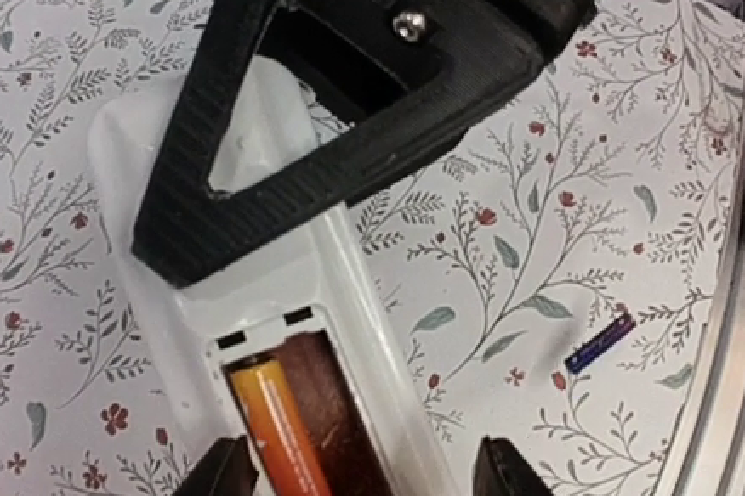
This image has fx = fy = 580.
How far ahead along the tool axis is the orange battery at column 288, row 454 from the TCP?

0.5cm

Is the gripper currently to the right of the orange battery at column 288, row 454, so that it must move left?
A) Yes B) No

A

